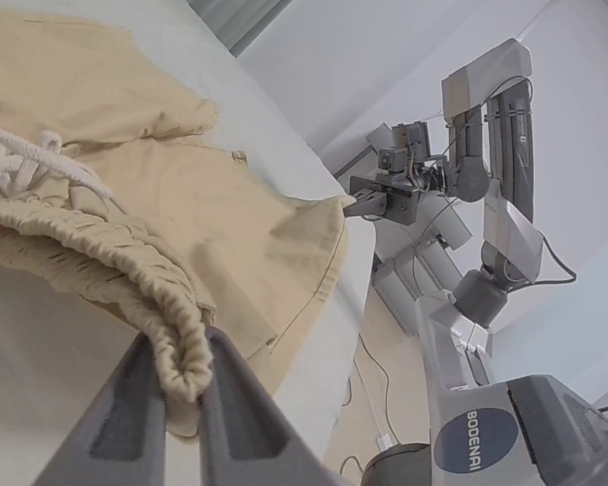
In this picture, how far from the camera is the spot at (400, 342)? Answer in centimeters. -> Approximately 243.8 cm
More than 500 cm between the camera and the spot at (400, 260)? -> No
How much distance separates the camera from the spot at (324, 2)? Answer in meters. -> Approximately 1.942 m
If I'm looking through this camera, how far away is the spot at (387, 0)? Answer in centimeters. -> Approximately 197.3 cm
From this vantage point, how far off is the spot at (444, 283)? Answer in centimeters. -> Approximately 260.6 cm
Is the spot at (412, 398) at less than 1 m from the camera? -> No
